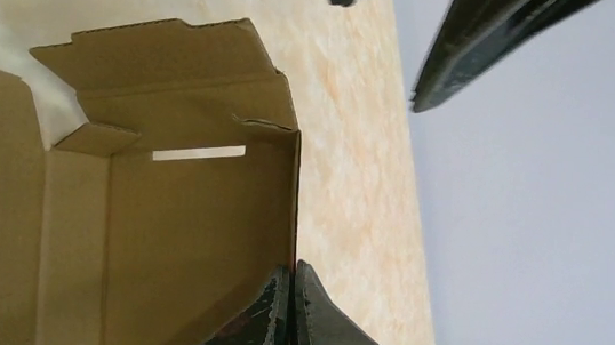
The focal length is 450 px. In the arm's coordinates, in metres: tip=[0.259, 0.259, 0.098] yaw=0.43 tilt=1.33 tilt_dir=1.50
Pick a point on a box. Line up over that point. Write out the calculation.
Box: at (118, 242)
Spot straight below the gripper: (170, 273)
Gap right in the image ≈ -0.005 m
Gap up in the image ≈ 0.011 m
Image right, in the arm's axes = (cos(yaw), sin(yaw)) = (cos(0.43), sin(0.43)) = (0.909, 0.417)
Image up, in the arm's axes = (-sin(yaw), cos(yaw)) = (-0.417, 0.909)
Move = gap right × image right + gap up × image up = -0.005 × (0.909, 0.417) + 0.011 × (-0.417, 0.909) = (-0.009, 0.008) m
Goal = tip + move = (0.259, 0.259) + (-0.009, 0.008) = (0.250, 0.267) m
Distance to move = √((-0.009)² + 0.008²) = 0.012 m
Already lined up (within 0.02 m)? 0.012 < 0.02, so yes
